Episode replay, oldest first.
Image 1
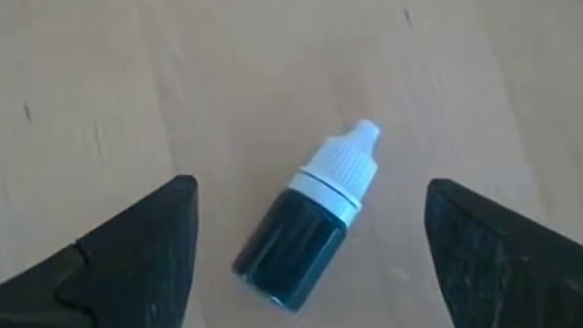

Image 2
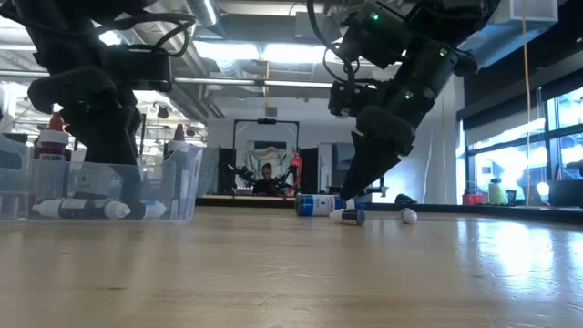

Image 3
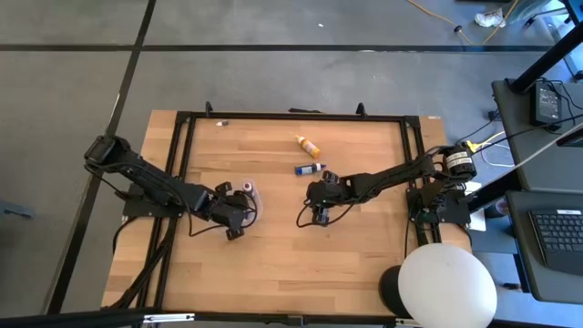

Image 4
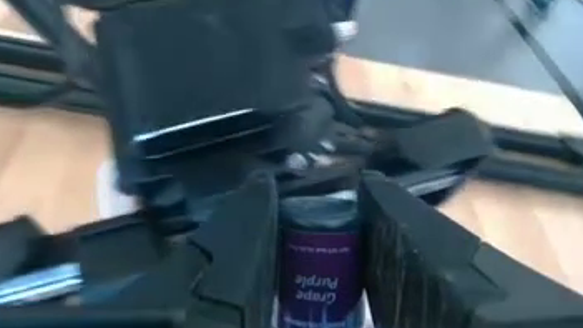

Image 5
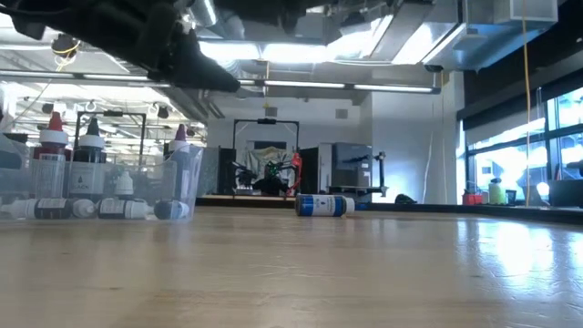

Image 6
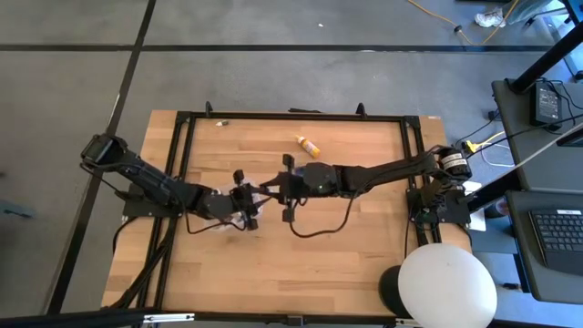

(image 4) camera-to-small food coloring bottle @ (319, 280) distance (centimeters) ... 9.7
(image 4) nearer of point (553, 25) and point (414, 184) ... point (414, 184)
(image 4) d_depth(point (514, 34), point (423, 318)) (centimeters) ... 303.1
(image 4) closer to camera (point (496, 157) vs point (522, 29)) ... point (496, 157)
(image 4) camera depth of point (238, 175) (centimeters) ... 16.4
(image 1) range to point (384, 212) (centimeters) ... 14.3
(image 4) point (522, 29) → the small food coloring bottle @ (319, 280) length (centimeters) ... 347.5
